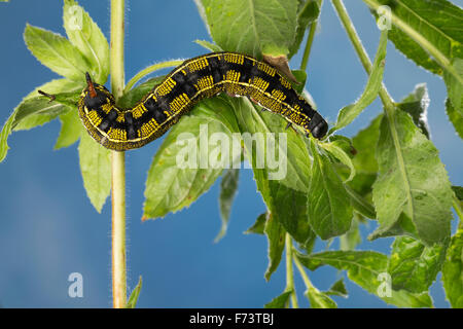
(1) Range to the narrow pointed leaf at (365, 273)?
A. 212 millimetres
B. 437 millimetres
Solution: A
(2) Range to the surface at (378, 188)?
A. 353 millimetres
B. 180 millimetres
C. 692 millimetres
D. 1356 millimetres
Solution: B
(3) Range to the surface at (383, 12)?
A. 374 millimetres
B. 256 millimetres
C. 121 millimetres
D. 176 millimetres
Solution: D
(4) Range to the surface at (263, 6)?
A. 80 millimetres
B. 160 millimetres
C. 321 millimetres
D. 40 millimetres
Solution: B
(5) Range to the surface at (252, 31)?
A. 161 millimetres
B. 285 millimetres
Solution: A
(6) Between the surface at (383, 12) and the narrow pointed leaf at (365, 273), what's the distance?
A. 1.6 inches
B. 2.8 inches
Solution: B
